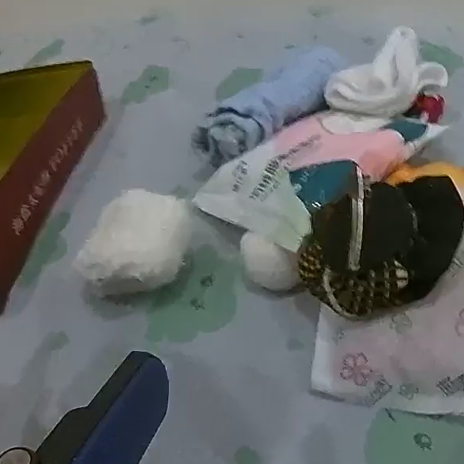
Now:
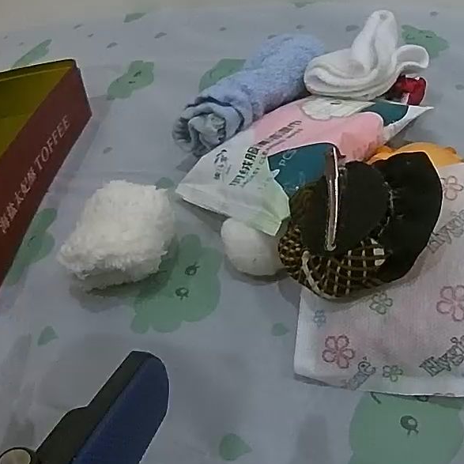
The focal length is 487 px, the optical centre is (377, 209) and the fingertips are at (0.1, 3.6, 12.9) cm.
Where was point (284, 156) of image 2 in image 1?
[305, 171]
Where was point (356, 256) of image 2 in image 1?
[379, 277]
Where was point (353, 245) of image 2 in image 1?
[376, 266]
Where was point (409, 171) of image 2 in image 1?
[433, 195]
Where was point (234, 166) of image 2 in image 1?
[254, 179]
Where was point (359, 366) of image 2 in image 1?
[376, 384]
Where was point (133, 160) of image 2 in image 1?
[149, 167]
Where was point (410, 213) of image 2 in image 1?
[433, 235]
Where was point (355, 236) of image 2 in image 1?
[379, 257]
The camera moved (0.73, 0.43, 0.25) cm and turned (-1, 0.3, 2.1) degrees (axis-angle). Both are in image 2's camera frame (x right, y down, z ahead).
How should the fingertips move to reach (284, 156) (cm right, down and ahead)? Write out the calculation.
Same point in image 1: (305, 171)
Lens distortion: small
Corrected for the turn = (305, 171) rotated by (1, -0.3, -2.1) degrees = (301, 165)
Parallax in x = 301 - 284 = 17 px
Pixels from centre = 301 - 377 = -76 px
Depth = (focal length · move right - pixels from centre · move ahead) / parallax = (487 · 0.73 - (-76) · 0.25) / 17 = (355.51 - (-19)) / 17 = 374.51 / 17 = 22.0 cm
Right of the camera = (x - centre x) · depth / focal length = (284 - 377) · 22.0 / 487 = -4.2 cm
Down from the camera = (y - centre y) · depth / focal length = (156 - 209) · 22.0 / 487 = -2.4 cm
From the fingertips = (right, down, depth) - fingertips = (-4.2, -2.4, 22.0) - (0.1, 3.6, 12.9) = (-4.3, -6.0, 9.1) cm
Between the fingers? no
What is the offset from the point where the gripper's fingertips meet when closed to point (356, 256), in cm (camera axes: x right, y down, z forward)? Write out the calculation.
Same point in image 1: (379, 277)
Lens distortion: small
Corrected for the turn = (379, 277) rotated by (1, -0.3, -2.1) degrees = (379, 268)
Parallax in x = 379 - 356 = 23 px
Pixels from centre = 379 - 377 = 2 px
Depth = (focal length · move right - pixels from centre · move ahead) / parallax = (487 · 0.73 - 2 · 0.25) / 23 = (355.51 - 0.5) / 23 = 355.01 / 23 = 15.4 cm
Right of the camera = (x - centre x) · depth / focal length = (356 - 377) · 15.4 / 487 = -0.7 cm
Down from the camera = (y - centre y) · depth / focal length = (256 - 209) · 15.4 / 487 = 1.5 cm
From the fingertips = (right, down, depth) - fingertips = (-0.7, 1.5, 15.4) - (0.1, 3.6, 12.9) = (-0.8, -2.1, 2.5) cm
Between the fingers? no
